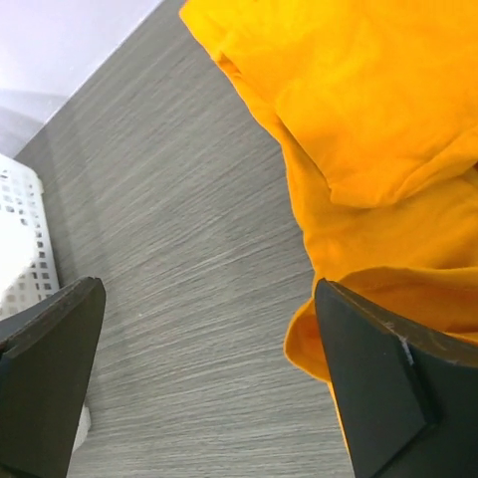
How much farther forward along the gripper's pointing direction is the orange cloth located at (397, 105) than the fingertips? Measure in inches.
3.3 in

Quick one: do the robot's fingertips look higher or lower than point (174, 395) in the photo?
higher

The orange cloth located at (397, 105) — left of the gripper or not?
no

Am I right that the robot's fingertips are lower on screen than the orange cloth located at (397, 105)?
yes

